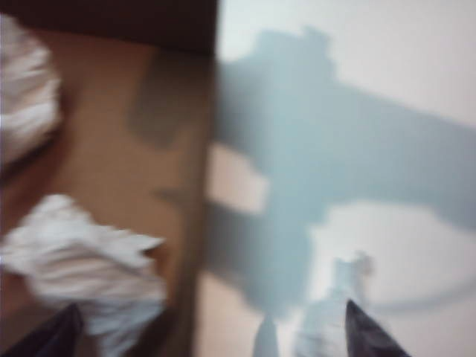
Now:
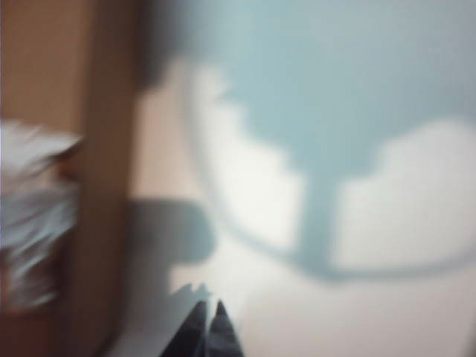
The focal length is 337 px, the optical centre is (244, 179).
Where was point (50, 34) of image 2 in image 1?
[136, 155]
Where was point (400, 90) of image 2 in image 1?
[409, 197]
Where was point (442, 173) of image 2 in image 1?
[454, 267]
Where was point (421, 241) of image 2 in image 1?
[446, 329]
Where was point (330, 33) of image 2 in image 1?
[348, 154]
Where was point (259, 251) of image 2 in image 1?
[306, 339]
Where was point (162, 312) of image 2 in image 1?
out of view
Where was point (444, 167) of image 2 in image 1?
[455, 262]
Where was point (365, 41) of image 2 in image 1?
[376, 159]
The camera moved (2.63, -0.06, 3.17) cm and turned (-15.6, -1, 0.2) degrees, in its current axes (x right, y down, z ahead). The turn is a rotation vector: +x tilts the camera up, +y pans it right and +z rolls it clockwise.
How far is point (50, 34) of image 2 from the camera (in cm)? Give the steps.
In image 1: (136, 155)
Lens distortion: small
With the camera's turn undone = (136, 155) rotated by (15.6, 1, -0.2) degrees = (136, 59)
Parallax in x = 136 - 50 = 86 px
Pixels from centre = 136 - 244 = -108 px
Depth = (focal length * move right - pixels from centre * move ahead) / parallax = (337 * 2.63 - (-108) * 3.17) / 86 = (886.31 - (-342.36)) / 86 = 1228.67 / 86 = 14.3 cm
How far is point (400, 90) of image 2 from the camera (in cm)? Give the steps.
In image 1: (409, 197)
Lens distortion: small
With the camera's turn undone = (409, 197) rotated by (15.6, 1, -0.2) degrees = (420, 103)
Parallax in x = 420 - 400 = 20 px
Pixels from centre = 420 - 244 = 176 px
Depth = (focal length * move right - pixels from centre * move ahead) / parallax = (337 * 2.63 - 176 * 3.17) / 20 = (886.31 - 557.92) / 20 = 328.39 / 20 = 16.4 cm
